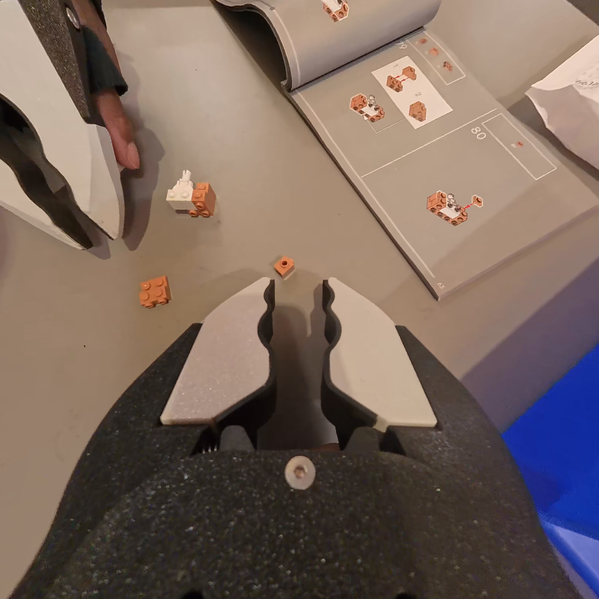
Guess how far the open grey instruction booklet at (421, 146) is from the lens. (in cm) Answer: Its depth is about 17.6 cm.
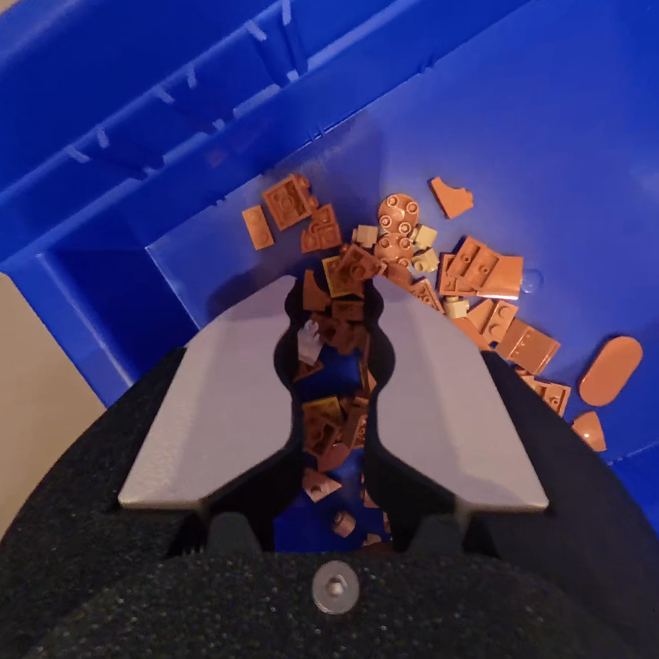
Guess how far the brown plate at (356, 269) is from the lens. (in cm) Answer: Its depth is about 15.1 cm.
